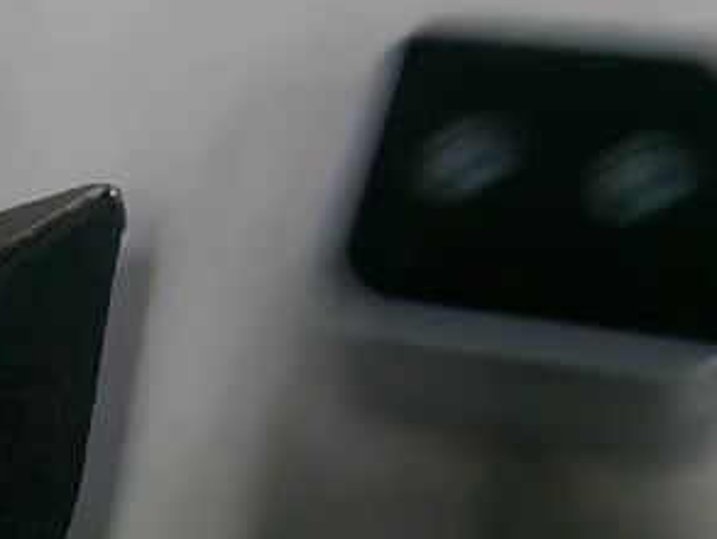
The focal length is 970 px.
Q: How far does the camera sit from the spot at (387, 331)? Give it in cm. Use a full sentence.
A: The depth of the spot at (387, 331) is 9.7cm.
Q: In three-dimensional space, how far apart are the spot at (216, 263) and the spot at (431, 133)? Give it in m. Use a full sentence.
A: The distance of the spot at (216, 263) from the spot at (431, 133) is about 0.031m.
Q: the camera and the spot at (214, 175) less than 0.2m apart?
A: yes
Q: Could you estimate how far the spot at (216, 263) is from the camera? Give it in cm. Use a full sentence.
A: Seen from the camera, the spot at (216, 263) lies at a depth of 11.7cm.
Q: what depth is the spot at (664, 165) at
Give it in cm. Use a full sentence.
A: The distance from the camera to the spot at (664, 165) is 9.7cm.
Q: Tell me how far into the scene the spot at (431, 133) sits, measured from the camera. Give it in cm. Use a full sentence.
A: Looking through the camera, the spot at (431, 133) is about 10.4cm away.
